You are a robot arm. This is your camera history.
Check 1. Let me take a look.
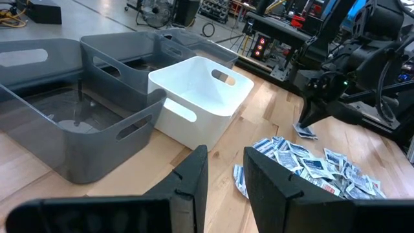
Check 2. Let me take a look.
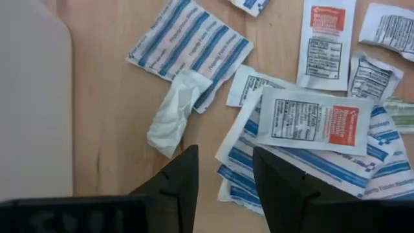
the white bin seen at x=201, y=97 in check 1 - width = 14 cm.
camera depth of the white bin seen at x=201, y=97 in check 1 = 48 cm.
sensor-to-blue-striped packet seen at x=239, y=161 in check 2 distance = 13 cm.
